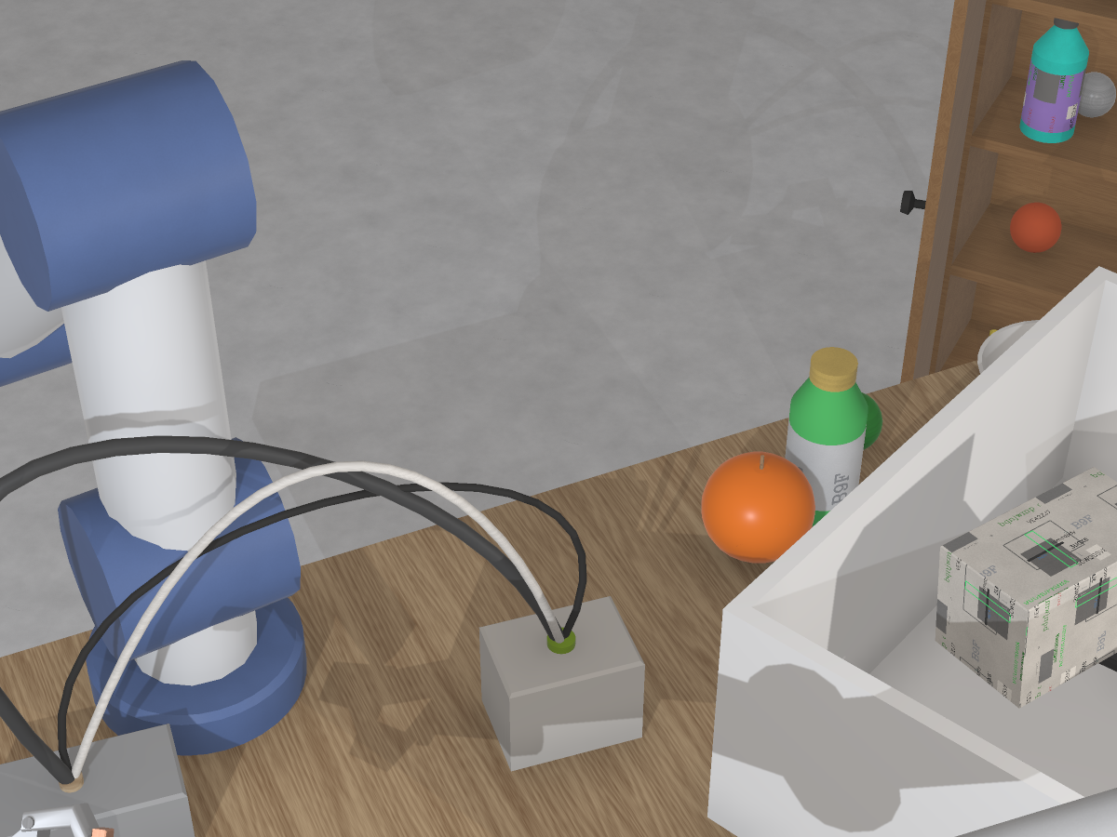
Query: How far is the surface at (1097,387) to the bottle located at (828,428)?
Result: 0.18 meters
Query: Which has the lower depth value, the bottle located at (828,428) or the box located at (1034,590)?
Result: the box
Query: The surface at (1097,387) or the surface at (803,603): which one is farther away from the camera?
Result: the surface at (1097,387)
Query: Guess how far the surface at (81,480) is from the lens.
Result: 2.64 meters
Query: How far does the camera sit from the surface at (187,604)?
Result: 1.12 meters
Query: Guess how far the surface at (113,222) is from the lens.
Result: 0.96 meters
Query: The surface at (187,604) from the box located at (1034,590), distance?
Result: 0.46 meters
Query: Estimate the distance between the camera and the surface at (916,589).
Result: 1.23 meters
